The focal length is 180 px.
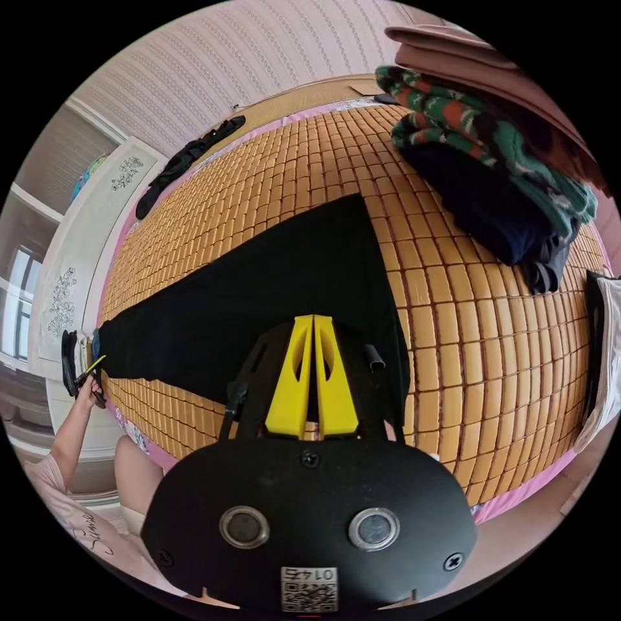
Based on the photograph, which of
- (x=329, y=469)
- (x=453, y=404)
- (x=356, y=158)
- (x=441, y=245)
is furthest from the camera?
(x=356, y=158)

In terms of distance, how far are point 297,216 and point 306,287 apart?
10.4 cm

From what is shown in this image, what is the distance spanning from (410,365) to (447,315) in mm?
55

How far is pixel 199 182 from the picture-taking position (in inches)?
15.25

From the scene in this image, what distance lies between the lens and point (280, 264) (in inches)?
7.71

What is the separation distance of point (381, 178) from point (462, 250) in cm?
14.2

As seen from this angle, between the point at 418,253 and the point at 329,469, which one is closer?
the point at 329,469

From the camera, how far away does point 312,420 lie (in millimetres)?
151

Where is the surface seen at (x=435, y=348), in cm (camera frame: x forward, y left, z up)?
(13.2, -10.5, -2.8)

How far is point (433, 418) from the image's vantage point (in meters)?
0.118

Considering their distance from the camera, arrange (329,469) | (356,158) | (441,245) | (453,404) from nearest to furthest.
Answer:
(329,469) < (453,404) < (441,245) < (356,158)

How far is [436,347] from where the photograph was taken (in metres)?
0.131

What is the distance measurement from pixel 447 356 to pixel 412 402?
4.9 centimetres

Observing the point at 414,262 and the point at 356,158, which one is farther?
the point at 356,158

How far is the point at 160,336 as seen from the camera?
0.247m

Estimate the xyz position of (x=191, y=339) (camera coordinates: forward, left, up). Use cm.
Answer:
(21.8, 16.6, -3.2)

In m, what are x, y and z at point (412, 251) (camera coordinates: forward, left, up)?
(0.157, -0.100, 0.065)

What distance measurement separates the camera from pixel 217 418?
0.186 m

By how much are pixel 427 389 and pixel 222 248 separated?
0.315 metres

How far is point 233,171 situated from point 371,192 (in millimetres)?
341

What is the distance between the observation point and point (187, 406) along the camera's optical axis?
0.677 ft

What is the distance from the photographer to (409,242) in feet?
0.525

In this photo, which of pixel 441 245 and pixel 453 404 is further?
pixel 441 245
